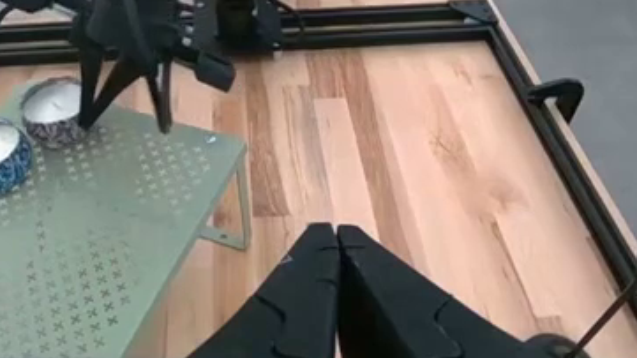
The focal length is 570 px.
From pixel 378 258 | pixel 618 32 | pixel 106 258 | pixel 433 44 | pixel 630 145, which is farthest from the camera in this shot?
pixel 618 32

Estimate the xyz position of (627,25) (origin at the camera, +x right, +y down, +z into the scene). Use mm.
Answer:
(1219, -610, 2301)

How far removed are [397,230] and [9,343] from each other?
38.6 centimetres

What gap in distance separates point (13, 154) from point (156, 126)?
0.117m

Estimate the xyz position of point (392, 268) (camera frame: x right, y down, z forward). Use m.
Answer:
(0.011, 0.013, 0.086)

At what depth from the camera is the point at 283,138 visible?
2.284 ft

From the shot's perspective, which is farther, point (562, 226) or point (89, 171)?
point (562, 226)

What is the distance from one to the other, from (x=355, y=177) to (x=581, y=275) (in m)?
0.252

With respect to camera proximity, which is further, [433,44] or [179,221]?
[433,44]

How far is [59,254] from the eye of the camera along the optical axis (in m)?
0.405

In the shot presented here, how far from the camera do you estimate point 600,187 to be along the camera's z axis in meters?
0.653

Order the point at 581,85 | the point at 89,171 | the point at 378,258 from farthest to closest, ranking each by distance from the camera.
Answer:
the point at 581,85
the point at 89,171
the point at 378,258

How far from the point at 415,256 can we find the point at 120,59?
13.72 inches

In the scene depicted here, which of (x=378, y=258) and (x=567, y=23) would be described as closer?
(x=378, y=258)

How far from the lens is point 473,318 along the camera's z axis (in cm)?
7.1

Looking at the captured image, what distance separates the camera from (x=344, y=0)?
883mm

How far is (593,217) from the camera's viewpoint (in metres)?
0.626

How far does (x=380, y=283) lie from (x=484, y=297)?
0.524 m

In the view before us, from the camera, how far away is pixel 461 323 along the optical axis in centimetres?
7.0

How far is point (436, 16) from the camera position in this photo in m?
0.848

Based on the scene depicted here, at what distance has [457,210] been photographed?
2.097 feet

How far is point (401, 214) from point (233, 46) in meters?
0.343

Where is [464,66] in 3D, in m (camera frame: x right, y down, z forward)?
(0.202, -0.158, 0.801)
